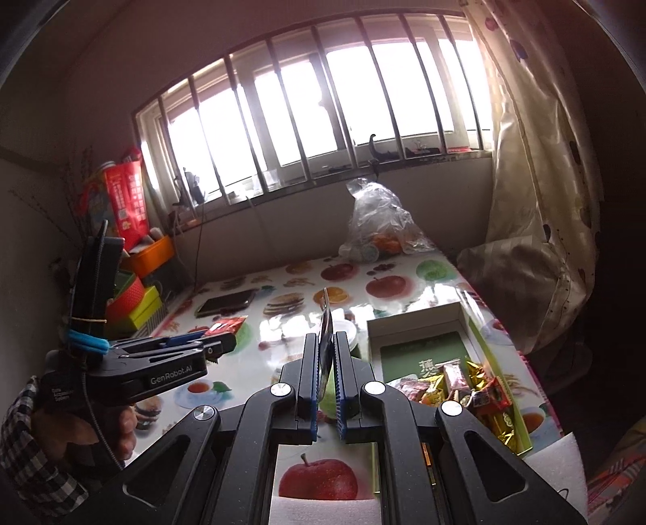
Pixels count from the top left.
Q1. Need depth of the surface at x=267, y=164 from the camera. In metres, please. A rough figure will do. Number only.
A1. 0.73

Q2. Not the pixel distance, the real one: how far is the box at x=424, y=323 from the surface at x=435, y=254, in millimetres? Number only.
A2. 259

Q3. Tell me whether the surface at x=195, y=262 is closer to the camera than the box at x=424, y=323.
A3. No.

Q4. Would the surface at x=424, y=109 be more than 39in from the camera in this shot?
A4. No.

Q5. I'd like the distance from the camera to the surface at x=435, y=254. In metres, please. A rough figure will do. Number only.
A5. 0.55

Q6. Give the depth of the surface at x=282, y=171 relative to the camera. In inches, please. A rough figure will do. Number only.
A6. 28

